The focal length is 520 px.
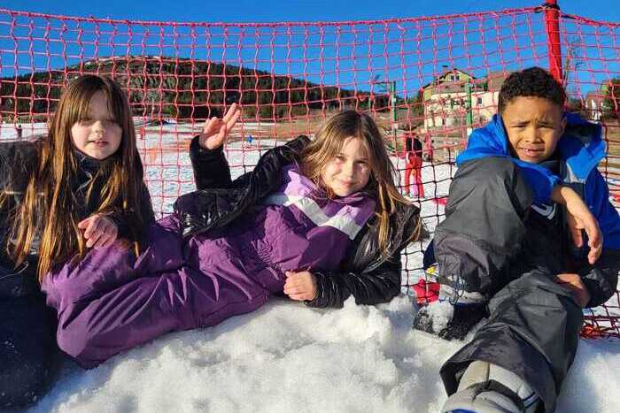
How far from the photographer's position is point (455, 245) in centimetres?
205

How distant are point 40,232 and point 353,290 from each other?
1.36 metres

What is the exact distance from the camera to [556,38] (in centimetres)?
352

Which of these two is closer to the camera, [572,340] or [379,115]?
[572,340]

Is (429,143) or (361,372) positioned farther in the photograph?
(429,143)

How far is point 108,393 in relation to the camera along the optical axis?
181 centimetres

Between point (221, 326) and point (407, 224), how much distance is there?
0.97 meters

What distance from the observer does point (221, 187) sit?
267cm

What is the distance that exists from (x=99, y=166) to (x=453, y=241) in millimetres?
1572

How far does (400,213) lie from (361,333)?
638 mm

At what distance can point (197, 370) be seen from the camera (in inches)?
74.8

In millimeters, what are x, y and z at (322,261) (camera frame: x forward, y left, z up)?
(2400, -59, -253)

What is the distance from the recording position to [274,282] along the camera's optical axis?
7.71 feet

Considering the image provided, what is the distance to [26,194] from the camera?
86.6 inches

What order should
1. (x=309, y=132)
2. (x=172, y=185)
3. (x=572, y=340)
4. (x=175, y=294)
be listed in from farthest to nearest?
1. (x=172, y=185)
2. (x=309, y=132)
3. (x=175, y=294)
4. (x=572, y=340)

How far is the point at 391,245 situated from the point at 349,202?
11.3 inches

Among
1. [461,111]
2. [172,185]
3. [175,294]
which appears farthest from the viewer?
[172,185]

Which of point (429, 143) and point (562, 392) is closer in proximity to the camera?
point (562, 392)

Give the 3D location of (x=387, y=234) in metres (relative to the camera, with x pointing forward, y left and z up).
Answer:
(2.45, -0.36, -0.13)

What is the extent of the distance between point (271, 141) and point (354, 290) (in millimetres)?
11162

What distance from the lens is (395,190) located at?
2.54 metres

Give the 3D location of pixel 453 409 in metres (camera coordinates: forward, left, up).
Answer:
(1.50, -0.41, -0.58)

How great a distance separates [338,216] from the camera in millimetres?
2455
